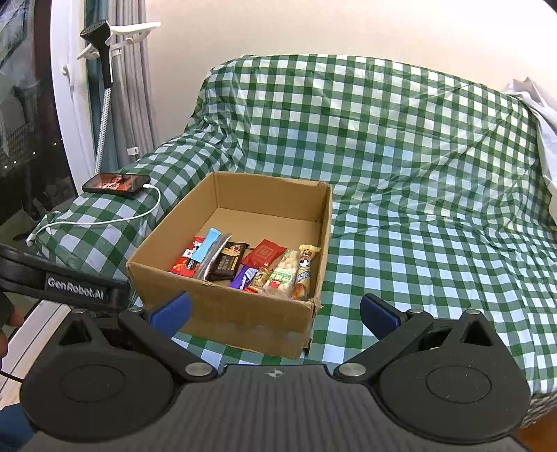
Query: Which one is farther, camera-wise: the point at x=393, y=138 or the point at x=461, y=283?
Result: point at x=393, y=138
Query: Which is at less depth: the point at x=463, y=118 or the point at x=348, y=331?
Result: point at x=348, y=331
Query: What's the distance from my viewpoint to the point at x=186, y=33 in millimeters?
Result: 795
